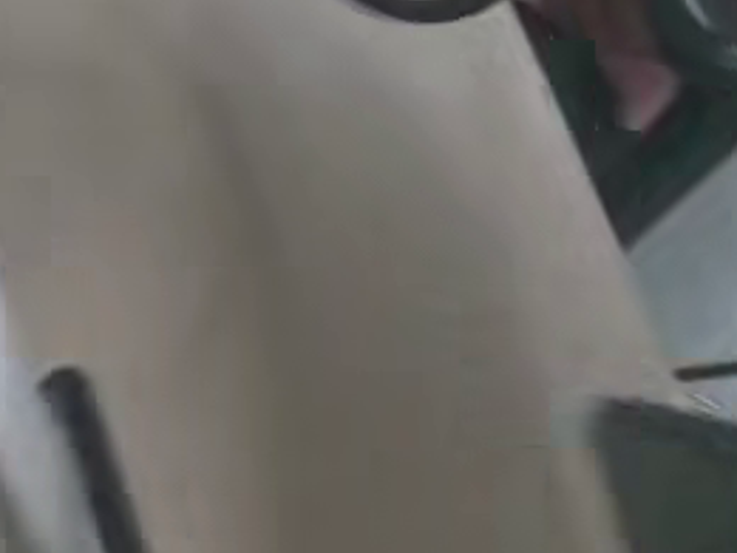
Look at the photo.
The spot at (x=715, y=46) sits 26.4 in from the camera.
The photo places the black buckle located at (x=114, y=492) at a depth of 5.8 in.
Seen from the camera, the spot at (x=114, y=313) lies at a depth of 7.9 in.
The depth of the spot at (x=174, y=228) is 8.8 in.
